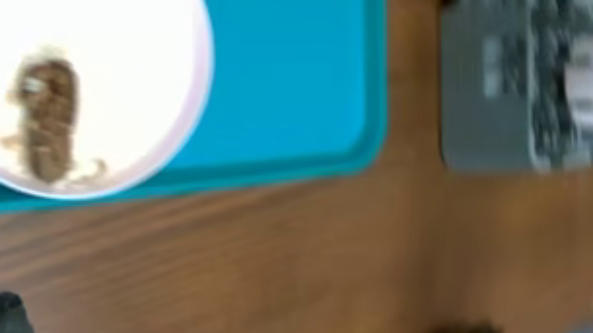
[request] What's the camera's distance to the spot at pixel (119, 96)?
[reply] Its depth is about 42.2 cm.
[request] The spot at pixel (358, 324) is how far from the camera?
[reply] That's 60.1 cm.
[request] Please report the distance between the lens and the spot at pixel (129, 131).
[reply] The camera is 42.8 cm from the spot at pixel (129, 131).
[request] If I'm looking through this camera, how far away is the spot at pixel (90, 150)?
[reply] Looks like 41.1 cm.
